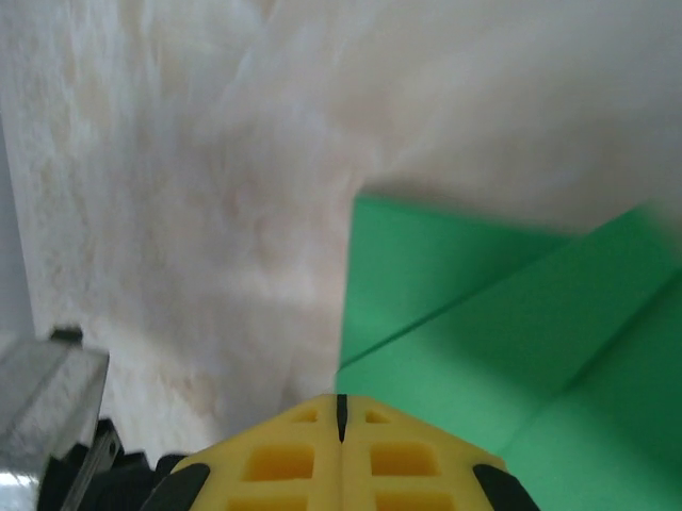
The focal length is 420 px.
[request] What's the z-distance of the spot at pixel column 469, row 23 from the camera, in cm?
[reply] 9.8
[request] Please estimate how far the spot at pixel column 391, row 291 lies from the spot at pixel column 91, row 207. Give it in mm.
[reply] 295
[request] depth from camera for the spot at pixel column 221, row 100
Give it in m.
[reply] 0.176
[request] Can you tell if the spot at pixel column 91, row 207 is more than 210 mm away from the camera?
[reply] yes
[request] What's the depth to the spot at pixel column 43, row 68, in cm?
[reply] 37.4
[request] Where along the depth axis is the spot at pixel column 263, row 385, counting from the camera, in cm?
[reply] 18.2
